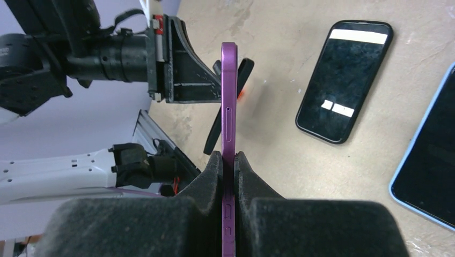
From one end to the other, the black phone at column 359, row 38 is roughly 150mm.
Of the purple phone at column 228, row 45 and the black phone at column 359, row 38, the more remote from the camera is the black phone.
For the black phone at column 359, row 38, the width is 74mm.
